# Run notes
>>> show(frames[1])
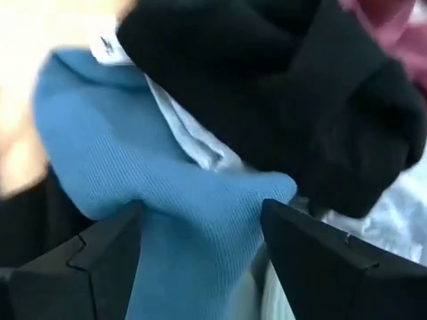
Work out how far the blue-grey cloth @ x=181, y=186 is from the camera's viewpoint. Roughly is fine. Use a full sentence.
The range from the camera to the blue-grey cloth @ x=181, y=186 is 4 in.
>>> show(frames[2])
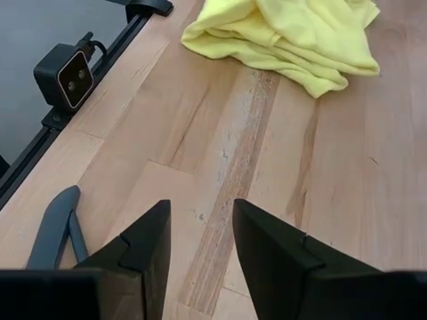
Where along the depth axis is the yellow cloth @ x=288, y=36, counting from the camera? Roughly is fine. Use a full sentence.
The depth of the yellow cloth @ x=288, y=36 is 12 in.
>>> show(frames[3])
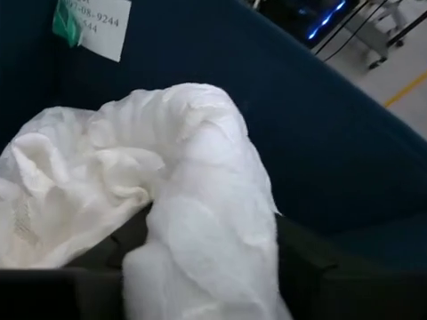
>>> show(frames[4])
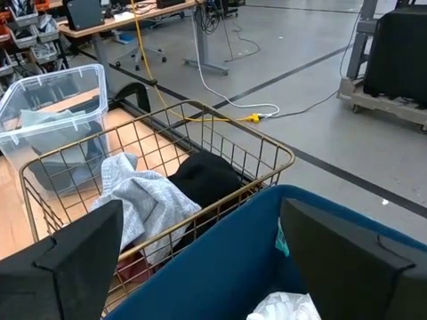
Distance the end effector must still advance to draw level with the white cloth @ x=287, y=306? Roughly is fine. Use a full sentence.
The approach depth from the fingertips to the white cloth @ x=287, y=306 is about 4 in.
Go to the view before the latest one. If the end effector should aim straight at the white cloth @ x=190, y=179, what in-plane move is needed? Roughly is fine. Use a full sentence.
For the TCP to aim directly at the white cloth @ x=190, y=179, the required in-plane correction is 0 in left and 1 in up.
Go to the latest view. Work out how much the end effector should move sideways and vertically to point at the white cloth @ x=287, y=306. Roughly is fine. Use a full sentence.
Depth aside, aligning with the white cloth @ x=287, y=306 needs a move of 4 in right and 6 in down.
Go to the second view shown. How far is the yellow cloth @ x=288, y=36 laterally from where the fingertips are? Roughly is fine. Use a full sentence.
Relative to the jaws, the side-to-side position of the yellow cloth @ x=288, y=36 is 5 in right.
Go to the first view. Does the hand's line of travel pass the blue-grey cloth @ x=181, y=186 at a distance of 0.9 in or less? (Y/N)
Y
